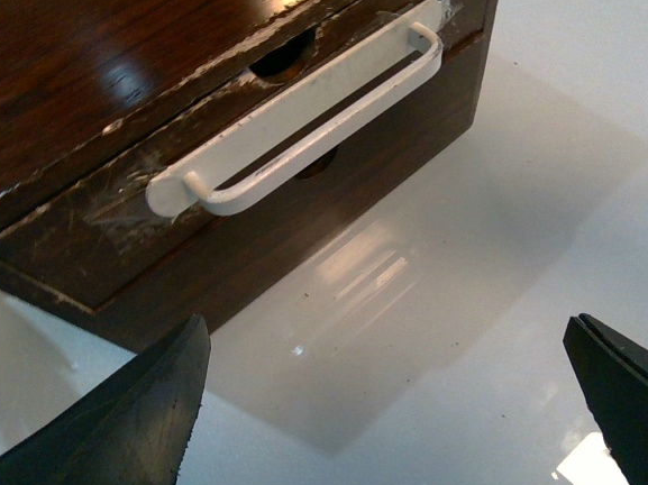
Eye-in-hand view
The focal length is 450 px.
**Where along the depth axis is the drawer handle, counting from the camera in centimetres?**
21.4 cm

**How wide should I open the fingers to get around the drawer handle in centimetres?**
3.9 cm

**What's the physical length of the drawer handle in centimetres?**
18.1 cm

